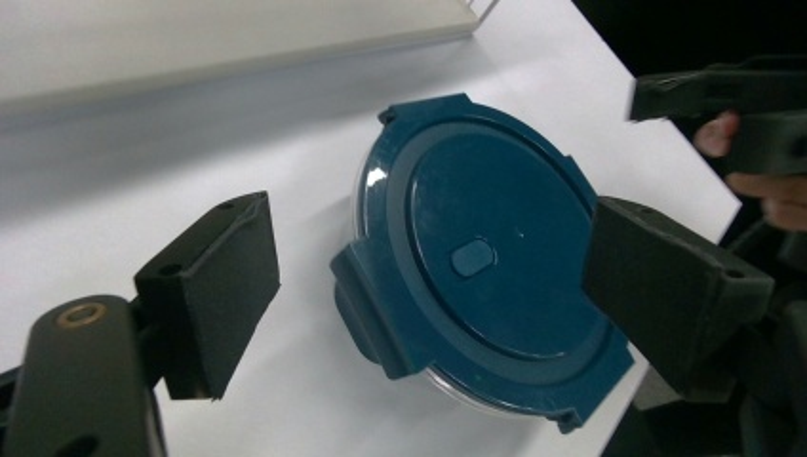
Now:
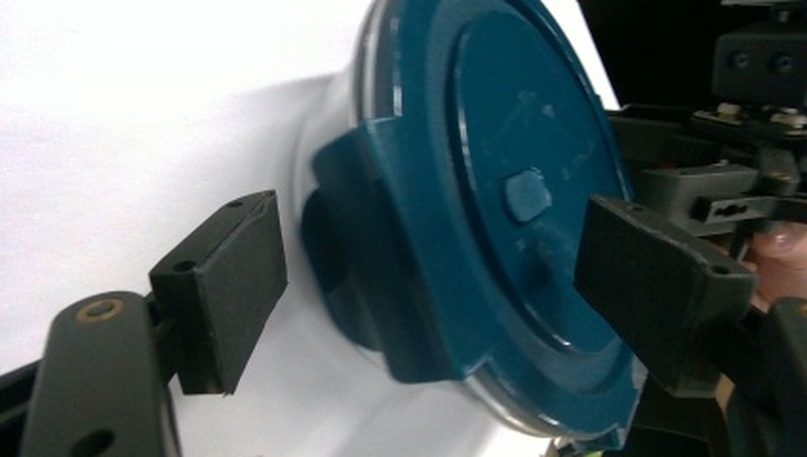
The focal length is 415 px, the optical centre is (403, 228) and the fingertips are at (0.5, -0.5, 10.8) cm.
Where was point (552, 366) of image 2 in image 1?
[504, 367]
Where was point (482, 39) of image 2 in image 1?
[440, 155]
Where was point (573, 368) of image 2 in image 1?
[530, 369]
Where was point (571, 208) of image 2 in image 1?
[522, 257]
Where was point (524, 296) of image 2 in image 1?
[469, 323]
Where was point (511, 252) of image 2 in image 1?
[457, 296]
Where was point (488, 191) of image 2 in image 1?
[441, 266]
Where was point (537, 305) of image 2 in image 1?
[482, 328]
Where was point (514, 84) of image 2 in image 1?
[468, 179]
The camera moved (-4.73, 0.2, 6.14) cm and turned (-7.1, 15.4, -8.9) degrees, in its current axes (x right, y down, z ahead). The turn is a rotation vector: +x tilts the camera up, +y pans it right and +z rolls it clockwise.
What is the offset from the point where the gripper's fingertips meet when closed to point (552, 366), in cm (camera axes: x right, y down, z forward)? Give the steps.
Same point in image 1: (504, 367)
Lens distortion: small
Corrected for the turn = (504, 367) rotated by (7.1, -15.4, 8.9) degrees = (372, 314)
Shift in x = 372 - 552 = -180 px
Pixels from centre = 372 - 403 = -31 px
Depth = (focal length * move right - pixels from centre * move ahead) / shift = (415 * (-4.73) - (-31) * 6.14) / (-180) = (-1962.95 - (-190.34)) / (-180) = -1772.61 / (-180) = 9.8 cm
Right of the camera = (x - centre x) * depth / focal length = (552 - 403) * 9.8 / 415 = 3.5 cm
Down from the camera = (y - centre y) * depth / focal length = (366 - 228) * 9.8 / 415 = 3.3 cm
From the fingertips = (right, down, depth) - fingertips = (3.5, 3.3, 9.8) - (0.5, -0.5, 10.8) = (3.0, 3.8, -1.0) cm
Would closing now pinch that exact spot? no
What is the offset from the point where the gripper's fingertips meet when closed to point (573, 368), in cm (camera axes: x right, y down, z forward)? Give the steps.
Same point in image 1: (530, 369)
Lens distortion: small
Corrected for the turn = (530, 369) rotated by (7.1, -15.4, 8.9) degrees = (395, 318)
Shift in x = 395 - 573 = -178 px
Pixels from centre = 395 - 403 = -8 px
Depth = (focal length * move right - pixels from centre * move ahead) / shift = (415 * (-4.73) - (-8) * 6.14) / (-178) = (-1962.95 - (-49.12)) / (-178) = -1913.83 / (-178) = 10.8 cm
Right of the camera = (x - centre x) * depth / focal length = (573 - 403) * 10.8 / 415 = 4.4 cm
Down from the camera = (y - centre y) * depth / focal length = (368 - 228) * 10.8 / 415 = 3.6 cm
From the fingertips = (right, down, depth) - fingertips = (4.4, 3.6, 10.8) - (0.5, -0.5, 10.8) = (3.9, 4.1, 0.0) cm
Would closing now pinch that exact spot? no
